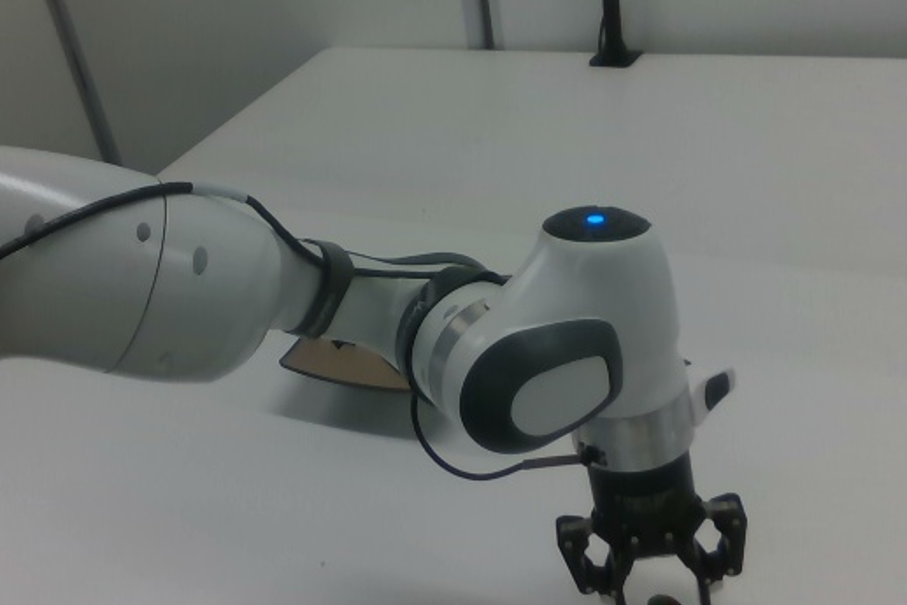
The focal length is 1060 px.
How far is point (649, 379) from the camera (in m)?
0.706
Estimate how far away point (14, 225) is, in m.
0.505
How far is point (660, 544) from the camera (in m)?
0.801
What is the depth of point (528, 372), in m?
0.646
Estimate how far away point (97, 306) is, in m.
0.524
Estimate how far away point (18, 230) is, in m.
0.506
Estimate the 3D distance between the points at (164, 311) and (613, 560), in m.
0.451
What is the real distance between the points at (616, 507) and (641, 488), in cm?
2.8
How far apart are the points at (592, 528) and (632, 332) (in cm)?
20.0
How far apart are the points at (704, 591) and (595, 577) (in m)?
0.083
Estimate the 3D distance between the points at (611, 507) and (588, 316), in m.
0.177
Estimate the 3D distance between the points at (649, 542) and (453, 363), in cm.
25.1
